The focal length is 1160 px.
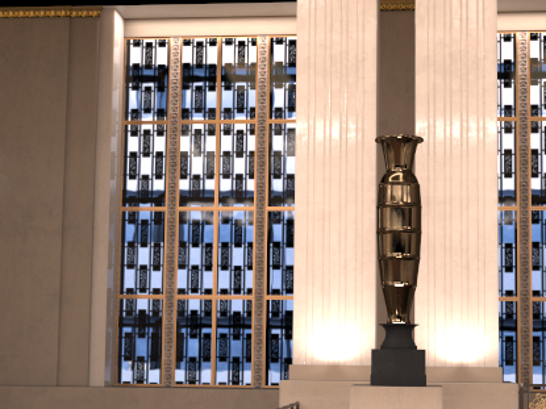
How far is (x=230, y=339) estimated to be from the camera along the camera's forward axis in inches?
681

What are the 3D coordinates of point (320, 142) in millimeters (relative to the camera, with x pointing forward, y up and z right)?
(10024, 531, 411)

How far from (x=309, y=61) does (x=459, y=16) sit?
1350 mm

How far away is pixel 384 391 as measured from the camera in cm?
811

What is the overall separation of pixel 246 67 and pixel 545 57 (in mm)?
4502

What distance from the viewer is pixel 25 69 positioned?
17.6 metres

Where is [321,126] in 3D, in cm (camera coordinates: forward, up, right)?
(1005, 67, 42)

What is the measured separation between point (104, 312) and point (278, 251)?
2715 millimetres

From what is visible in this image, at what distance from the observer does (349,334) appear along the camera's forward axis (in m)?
9.78

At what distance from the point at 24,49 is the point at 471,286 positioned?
10.1 metres

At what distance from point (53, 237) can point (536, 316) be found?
23.6 ft

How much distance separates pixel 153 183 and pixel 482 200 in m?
8.78

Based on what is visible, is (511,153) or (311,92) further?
(511,153)

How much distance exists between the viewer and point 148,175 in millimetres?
17815

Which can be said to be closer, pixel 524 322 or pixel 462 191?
pixel 462 191

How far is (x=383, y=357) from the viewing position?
27.1 feet

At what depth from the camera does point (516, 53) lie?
56.8 feet

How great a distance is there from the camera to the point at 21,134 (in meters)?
17.5

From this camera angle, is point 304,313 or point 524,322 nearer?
point 304,313

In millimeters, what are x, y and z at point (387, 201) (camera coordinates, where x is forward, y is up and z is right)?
(8481, 17, 841)

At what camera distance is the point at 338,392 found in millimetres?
9453
